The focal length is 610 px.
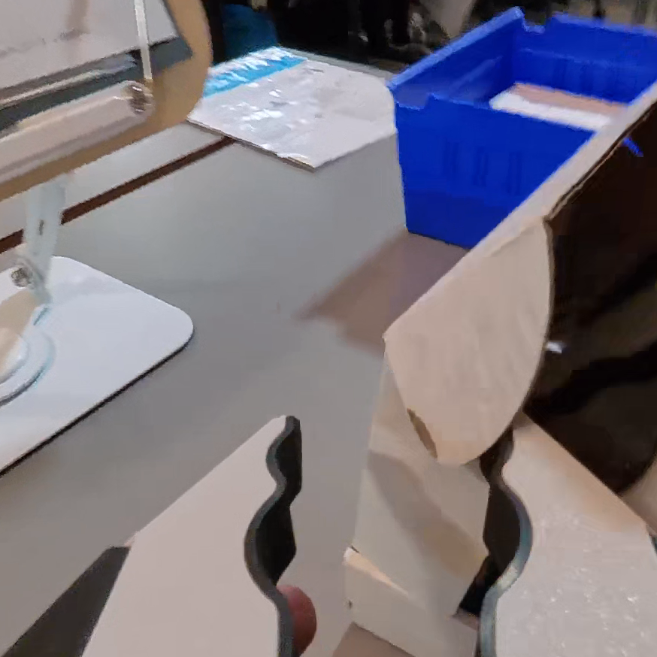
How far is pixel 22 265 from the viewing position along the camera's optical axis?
43.2 centimetres

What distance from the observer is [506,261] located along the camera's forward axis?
0.393 ft

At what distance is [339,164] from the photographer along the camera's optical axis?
24.28 inches

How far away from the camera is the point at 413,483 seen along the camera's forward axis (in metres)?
0.150

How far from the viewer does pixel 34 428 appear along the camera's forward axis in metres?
0.348

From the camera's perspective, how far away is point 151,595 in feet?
0.263

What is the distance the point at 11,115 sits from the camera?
0.292m

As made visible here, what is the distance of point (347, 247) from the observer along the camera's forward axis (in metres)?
0.494

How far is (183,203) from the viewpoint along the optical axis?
1.856 feet

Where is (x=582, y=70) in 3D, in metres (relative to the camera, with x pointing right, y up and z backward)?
(0.218, 0.206, -0.559)
